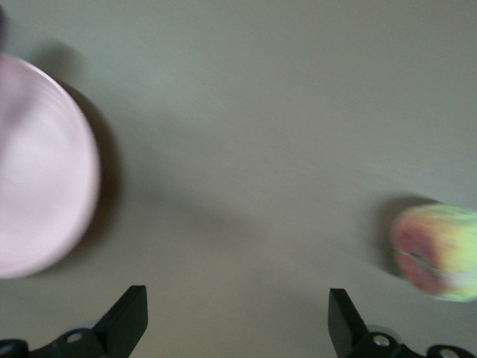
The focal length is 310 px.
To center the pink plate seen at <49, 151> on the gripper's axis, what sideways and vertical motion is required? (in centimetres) left by 18.5; up by 8.6
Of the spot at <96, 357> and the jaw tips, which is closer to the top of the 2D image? the jaw tips
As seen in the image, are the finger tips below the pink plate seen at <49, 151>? yes
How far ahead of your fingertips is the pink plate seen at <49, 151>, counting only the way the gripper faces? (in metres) 0.130
